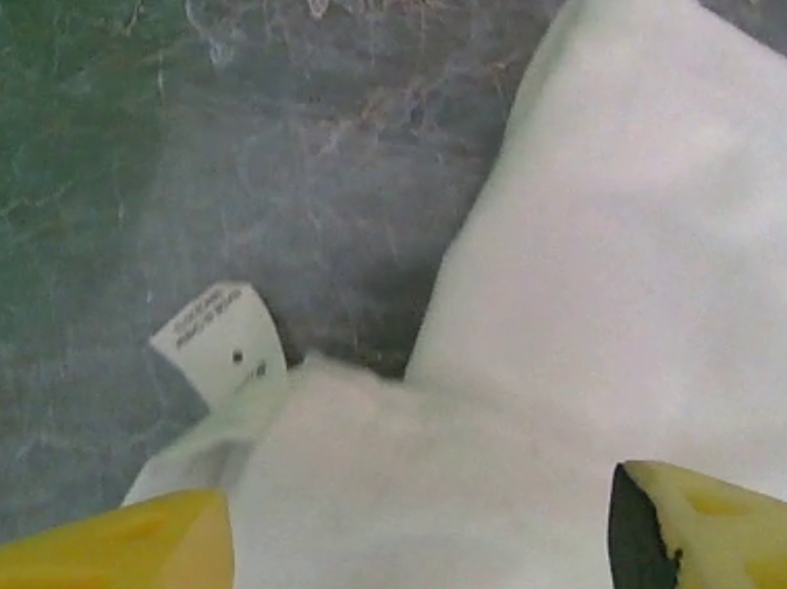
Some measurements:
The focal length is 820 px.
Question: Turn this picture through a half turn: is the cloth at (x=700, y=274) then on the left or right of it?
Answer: left

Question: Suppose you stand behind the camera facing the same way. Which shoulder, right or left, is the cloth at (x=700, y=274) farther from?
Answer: left

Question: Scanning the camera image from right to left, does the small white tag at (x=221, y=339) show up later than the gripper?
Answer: yes

